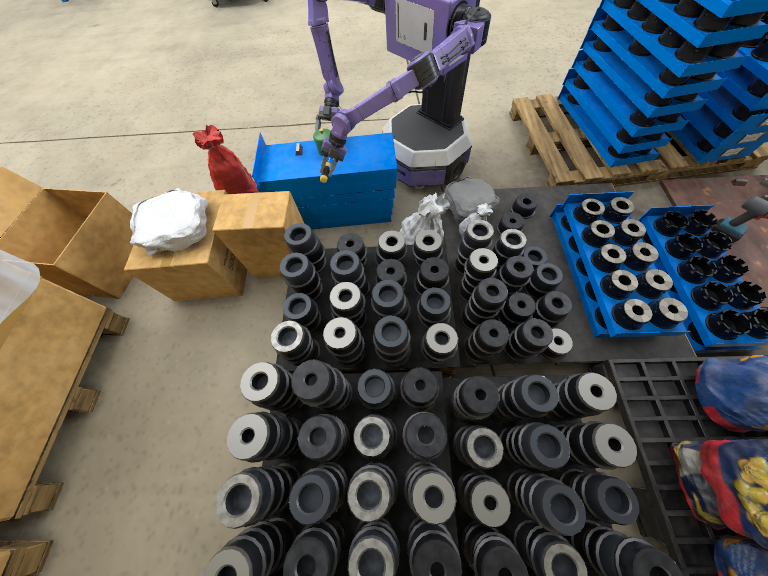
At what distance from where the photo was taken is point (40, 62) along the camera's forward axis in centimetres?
281.0

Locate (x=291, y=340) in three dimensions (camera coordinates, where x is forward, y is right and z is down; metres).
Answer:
(0.984, -0.303, 0.172)

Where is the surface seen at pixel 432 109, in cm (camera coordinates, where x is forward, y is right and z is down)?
(165.6, 26.7, -98.4)

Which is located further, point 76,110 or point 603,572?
point 76,110

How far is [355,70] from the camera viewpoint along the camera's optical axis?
243.8cm

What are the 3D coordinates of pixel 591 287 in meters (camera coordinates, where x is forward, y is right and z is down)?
(1.279, 0.884, -0.002)

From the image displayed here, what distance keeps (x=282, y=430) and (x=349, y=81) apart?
2.546 metres

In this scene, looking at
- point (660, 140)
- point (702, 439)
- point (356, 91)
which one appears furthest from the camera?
point (356, 91)

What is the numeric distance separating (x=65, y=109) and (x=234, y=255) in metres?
2.422

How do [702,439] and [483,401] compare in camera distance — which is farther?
[702,439]

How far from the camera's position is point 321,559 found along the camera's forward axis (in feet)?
2.258

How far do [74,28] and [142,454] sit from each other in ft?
14.551

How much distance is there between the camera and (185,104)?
2358 mm

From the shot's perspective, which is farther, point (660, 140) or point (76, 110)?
point (76, 110)

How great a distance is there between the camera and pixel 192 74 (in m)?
2.556

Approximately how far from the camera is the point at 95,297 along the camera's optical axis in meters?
1.591

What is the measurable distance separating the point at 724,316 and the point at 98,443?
8.614 feet

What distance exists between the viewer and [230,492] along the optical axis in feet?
2.340

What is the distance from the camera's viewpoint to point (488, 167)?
185.6cm

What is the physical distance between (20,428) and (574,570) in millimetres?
1810

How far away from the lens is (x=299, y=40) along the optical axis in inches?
106.89

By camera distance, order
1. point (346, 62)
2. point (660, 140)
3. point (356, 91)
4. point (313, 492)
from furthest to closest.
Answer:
1. point (346, 62)
2. point (356, 91)
3. point (660, 140)
4. point (313, 492)

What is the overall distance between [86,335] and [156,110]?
1963 millimetres
